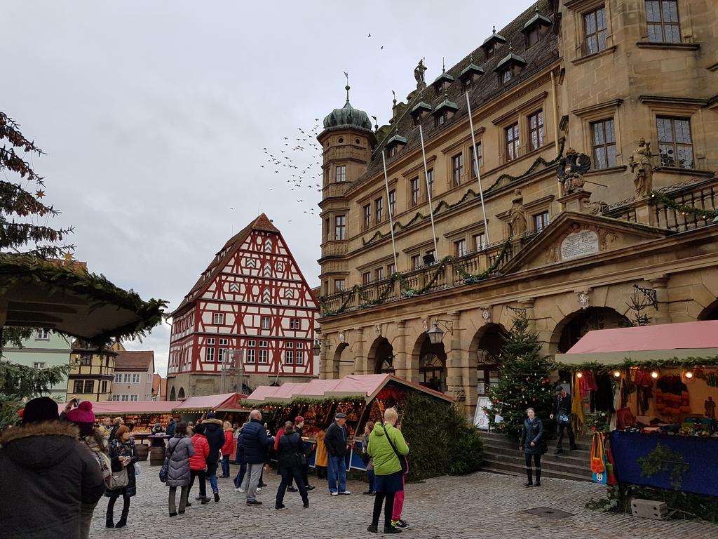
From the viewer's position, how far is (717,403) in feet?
41.9

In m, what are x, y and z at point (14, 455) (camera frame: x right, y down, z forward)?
(-2.44, 1.32, 4.15)

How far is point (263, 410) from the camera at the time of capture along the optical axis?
21516 millimetres

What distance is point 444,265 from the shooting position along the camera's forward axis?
21.9m

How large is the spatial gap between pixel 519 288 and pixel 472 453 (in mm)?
5317

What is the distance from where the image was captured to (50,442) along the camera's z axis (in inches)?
167

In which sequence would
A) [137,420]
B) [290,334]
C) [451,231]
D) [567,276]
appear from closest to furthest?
[567,276]
[451,231]
[137,420]
[290,334]

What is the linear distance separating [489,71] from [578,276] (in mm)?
15407

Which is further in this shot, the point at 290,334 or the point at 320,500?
the point at 290,334

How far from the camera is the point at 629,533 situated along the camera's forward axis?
28.0 feet

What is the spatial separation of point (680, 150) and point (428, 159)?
42.7ft

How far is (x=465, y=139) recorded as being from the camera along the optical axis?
26.2 m

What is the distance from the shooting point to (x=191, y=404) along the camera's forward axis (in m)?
28.1

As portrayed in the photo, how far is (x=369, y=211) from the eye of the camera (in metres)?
33.3

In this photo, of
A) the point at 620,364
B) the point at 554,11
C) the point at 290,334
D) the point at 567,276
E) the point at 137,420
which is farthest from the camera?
the point at 290,334

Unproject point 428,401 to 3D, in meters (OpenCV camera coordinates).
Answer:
(1.90, 3.64, 16.11)

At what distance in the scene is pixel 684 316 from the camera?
13492mm

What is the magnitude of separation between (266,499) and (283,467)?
1.68 m

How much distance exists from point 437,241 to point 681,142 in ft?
37.7

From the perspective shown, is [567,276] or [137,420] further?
[137,420]

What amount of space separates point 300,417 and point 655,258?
954 centimetres

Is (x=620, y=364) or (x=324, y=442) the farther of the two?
(x=324, y=442)

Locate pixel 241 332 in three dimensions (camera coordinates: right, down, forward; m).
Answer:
(-9.58, 5.12, 47.75)
